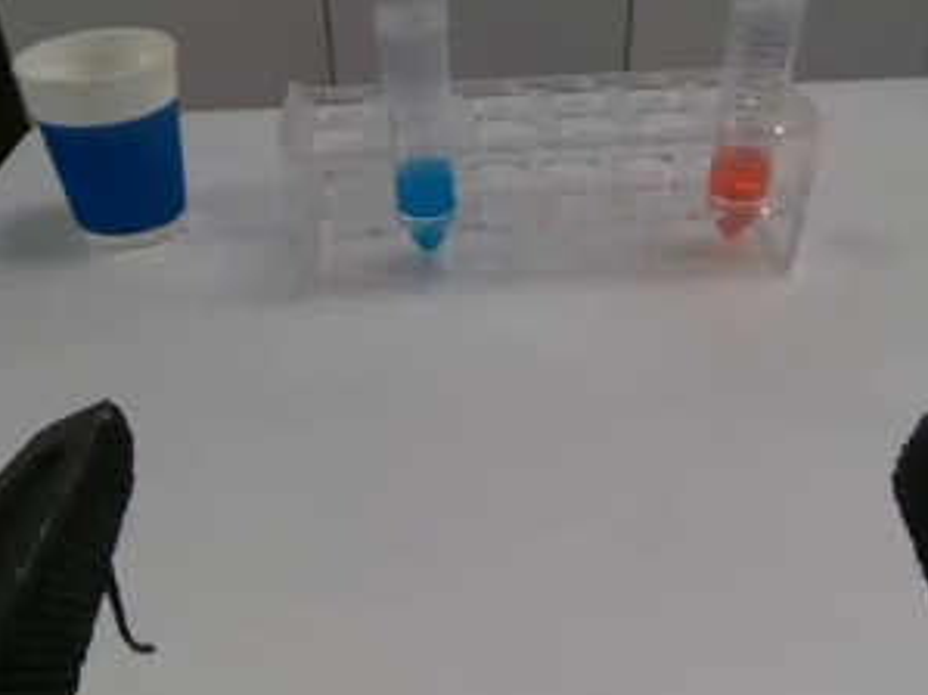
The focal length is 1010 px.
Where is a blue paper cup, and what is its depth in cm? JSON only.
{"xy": [97, 76], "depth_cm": 45.5}
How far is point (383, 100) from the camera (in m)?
0.485
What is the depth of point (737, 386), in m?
0.409
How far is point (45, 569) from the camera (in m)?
0.090
